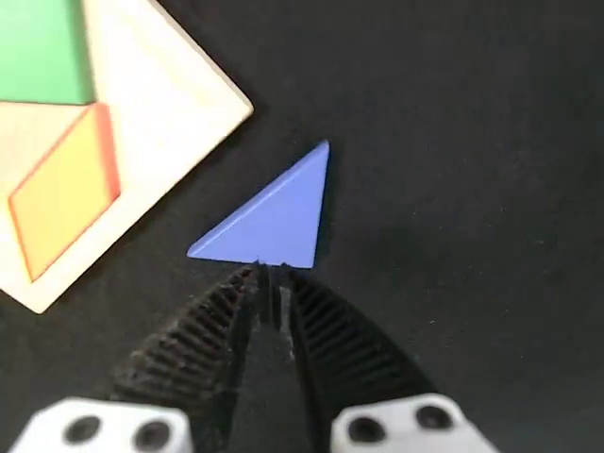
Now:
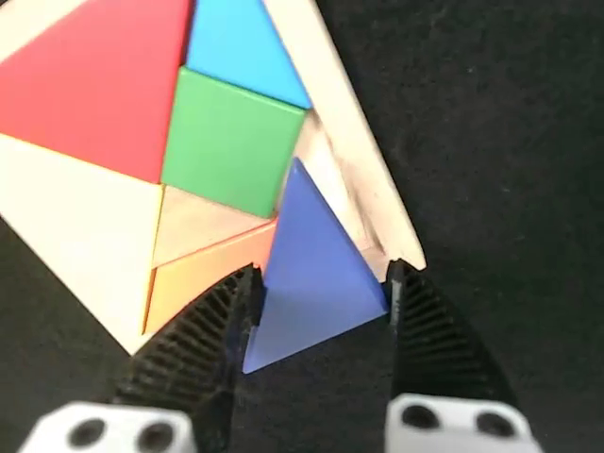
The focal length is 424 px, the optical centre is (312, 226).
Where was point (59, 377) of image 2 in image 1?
[2, 372]
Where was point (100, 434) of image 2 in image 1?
on the gripper
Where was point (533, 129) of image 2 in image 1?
out of view
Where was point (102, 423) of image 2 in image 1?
on the gripper
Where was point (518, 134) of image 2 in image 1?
out of view
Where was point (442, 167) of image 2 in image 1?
out of view
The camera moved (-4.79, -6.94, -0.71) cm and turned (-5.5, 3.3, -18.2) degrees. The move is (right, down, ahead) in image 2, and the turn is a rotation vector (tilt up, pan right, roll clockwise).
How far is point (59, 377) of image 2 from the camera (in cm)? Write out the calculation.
In image 1: (2, 372)
Lens distortion: small
With the camera's turn undone = (2, 372) rotated by (5.5, -3.3, 18.2) degrees = (-56, 224)
Disparity in y = 224 - 377 = -153 px
Pixels from centre = 224 - 226 = -2 px
Depth = (focal length * move down - pixels from centre * move ahead) / disparity = (424 * (-6.94) - (-2) * (-0.71)) / (-153) = (-2942.56 - 1.42) / (-153) = -2943.98 / (-153) = 19.2 cm
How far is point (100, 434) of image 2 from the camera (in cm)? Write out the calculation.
In image 1: it moves with the camera, so can't triangulate
Depth ~ 7.3 cm
